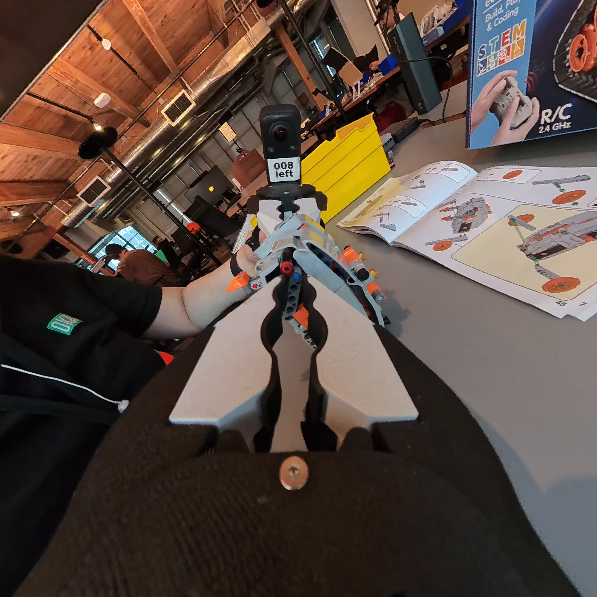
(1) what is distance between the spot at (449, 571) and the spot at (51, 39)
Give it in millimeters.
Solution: Approximately 3846 millimeters.
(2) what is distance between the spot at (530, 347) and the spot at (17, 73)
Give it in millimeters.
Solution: Approximately 3921 millimeters.
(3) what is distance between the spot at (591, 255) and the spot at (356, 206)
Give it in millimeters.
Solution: Approximately 354 millimeters.
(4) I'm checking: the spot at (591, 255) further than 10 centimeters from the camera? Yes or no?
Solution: Yes.
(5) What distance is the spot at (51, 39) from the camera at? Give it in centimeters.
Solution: Approximately 219.6 centimeters.
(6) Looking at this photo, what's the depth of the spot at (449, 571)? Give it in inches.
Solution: Approximately 1.5 inches.
